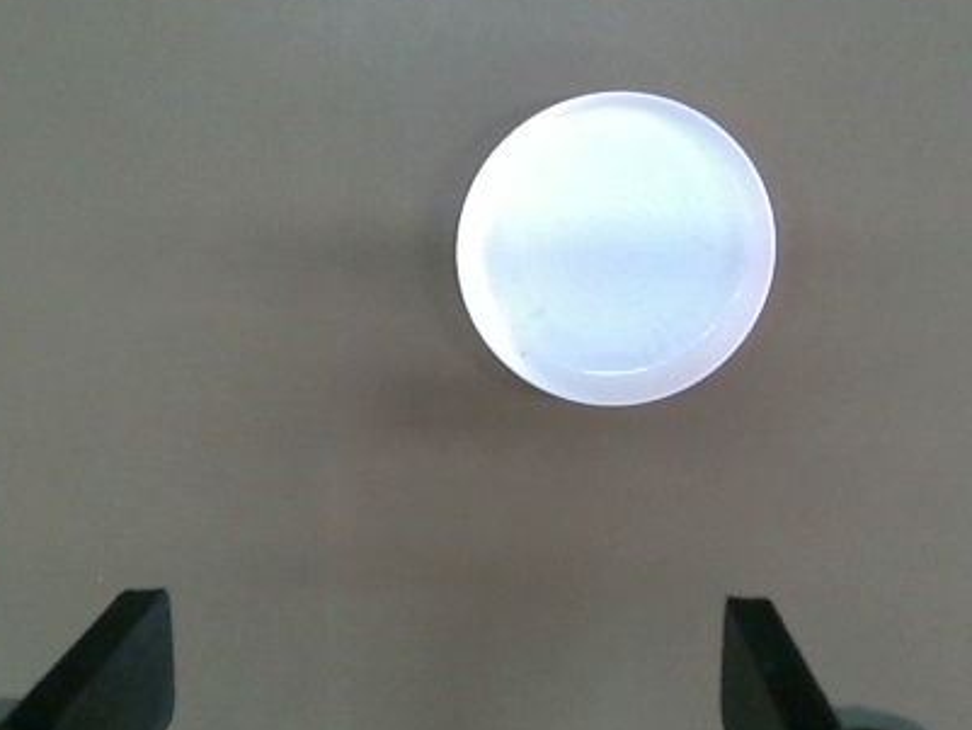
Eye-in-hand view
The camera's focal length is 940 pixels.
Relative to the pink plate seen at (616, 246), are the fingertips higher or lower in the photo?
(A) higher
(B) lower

B

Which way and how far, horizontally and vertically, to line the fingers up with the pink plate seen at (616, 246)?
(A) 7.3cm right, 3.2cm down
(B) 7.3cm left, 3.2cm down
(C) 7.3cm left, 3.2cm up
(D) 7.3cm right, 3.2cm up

D

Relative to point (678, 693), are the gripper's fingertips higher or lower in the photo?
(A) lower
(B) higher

B

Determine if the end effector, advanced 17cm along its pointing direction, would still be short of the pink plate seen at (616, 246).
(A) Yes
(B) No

A

